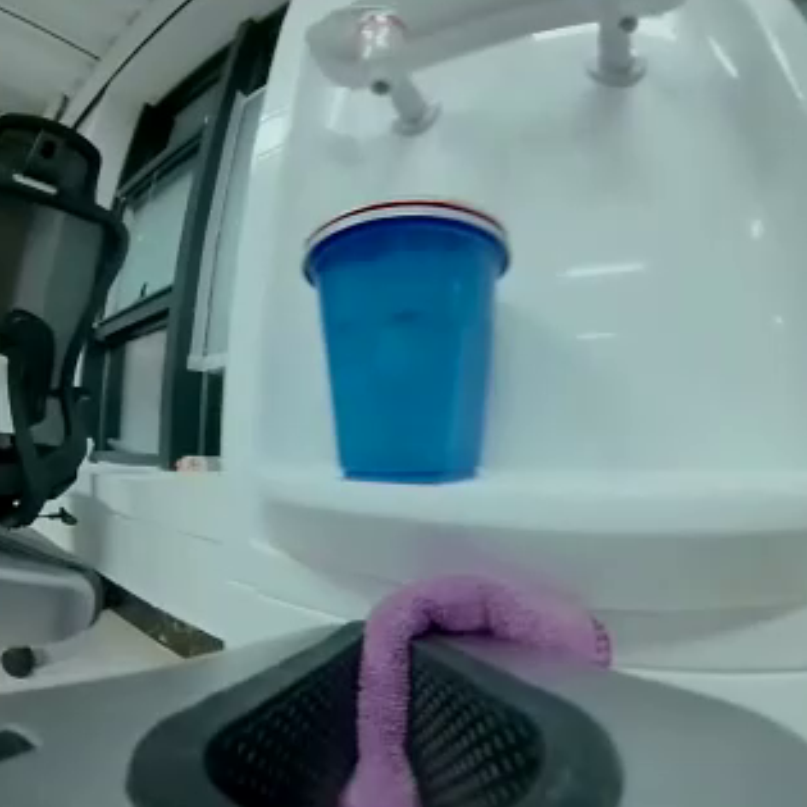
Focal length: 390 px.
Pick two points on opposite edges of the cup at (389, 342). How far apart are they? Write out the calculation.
True size ≈ 5.2 cm
Endpoints: (324, 342), (493, 342)
Apparent size = 493 − 324 = 169 px
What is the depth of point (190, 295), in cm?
124.1
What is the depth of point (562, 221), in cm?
14.2
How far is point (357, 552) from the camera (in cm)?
12.8
